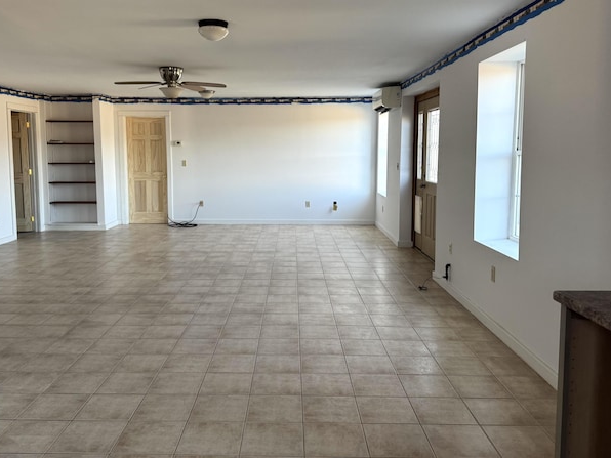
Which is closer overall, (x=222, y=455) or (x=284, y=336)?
(x=222, y=455)

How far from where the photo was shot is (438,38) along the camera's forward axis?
457cm

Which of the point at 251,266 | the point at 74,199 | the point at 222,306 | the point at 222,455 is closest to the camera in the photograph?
the point at 222,455

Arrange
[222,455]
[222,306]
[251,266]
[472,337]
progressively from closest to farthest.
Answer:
[222,455], [472,337], [222,306], [251,266]

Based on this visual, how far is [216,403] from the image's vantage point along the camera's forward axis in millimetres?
2818

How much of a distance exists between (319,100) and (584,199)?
7.21m

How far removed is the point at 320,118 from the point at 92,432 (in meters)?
7.77

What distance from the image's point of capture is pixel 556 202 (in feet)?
9.91

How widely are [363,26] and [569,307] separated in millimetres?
3117

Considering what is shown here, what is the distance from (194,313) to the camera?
4.43 metres

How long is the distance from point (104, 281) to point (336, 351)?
3.00m

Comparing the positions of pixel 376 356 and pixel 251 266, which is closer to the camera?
pixel 376 356

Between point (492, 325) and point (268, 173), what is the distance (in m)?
6.39

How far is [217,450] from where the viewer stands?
236 centimetres

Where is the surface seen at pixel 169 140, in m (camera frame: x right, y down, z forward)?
(-2.42, -1.57, 9.57)

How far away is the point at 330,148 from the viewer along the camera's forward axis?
9679 mm

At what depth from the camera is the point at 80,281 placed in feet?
18.1

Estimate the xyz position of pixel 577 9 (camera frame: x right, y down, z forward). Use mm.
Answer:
(1403, -1132, 2800)

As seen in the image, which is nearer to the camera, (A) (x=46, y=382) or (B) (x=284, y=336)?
(A) (x=46, y=382)

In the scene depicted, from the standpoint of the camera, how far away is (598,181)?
260 centimetres

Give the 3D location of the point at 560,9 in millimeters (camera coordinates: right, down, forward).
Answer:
(1398, -1205, 2980)

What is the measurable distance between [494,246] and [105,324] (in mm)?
3021

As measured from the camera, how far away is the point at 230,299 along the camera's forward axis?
4835 millimetres
